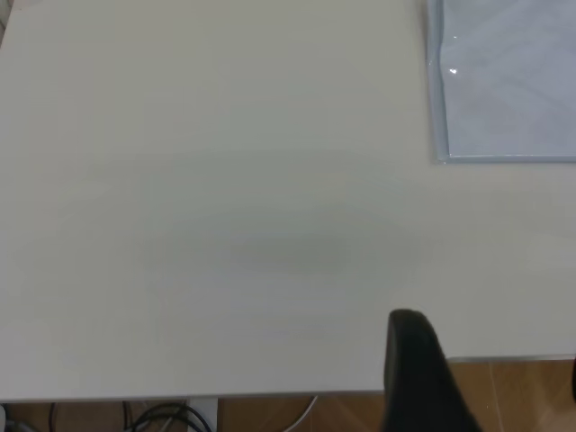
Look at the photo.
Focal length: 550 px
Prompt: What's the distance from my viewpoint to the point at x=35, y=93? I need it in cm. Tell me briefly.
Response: The distance between the lens and the point at x=35, y=93 is 58.0 centimeters.

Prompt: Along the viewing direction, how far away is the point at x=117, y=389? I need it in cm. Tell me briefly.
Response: In camera coordinates, the point at x=117, y=389 has a depth of 45.4 centimeters.

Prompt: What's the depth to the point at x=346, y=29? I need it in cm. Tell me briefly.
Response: The z-distance from the camera to the point at x=346, y=29 is 61.7 centimeters.

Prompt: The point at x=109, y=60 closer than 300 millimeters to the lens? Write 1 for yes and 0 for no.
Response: 0

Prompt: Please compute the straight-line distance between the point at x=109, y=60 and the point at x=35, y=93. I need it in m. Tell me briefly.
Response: The distance separating the point at x=109, y=60 and the point at x=35, y=93 is roughly 0.083 meters.

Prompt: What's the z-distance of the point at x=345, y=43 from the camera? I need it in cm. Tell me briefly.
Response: Measured from the camera, the point at x=345, y=43 is 60.8 centimeters away.

